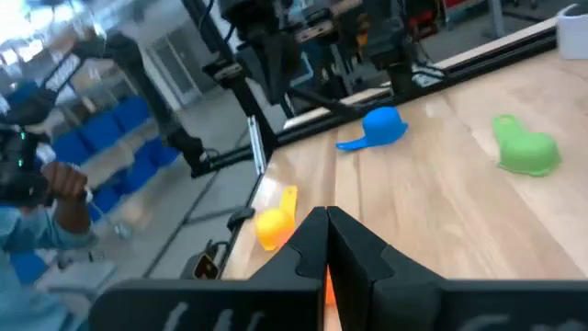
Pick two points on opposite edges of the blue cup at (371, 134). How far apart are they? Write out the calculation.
True size ≈ 6.5 cm
Edges: (366, 114), (375, 146)
Size in the image = √((375 − 366)² + (146 − 114)²) = 33 px
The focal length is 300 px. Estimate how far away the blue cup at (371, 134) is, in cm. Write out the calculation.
Distance = focal length × true size ÷ size in the image = 300 × 6.5 ÷ 33 = 59.1 cm
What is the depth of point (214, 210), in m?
2.505
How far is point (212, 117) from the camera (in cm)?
501.1
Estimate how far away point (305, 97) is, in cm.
70.4
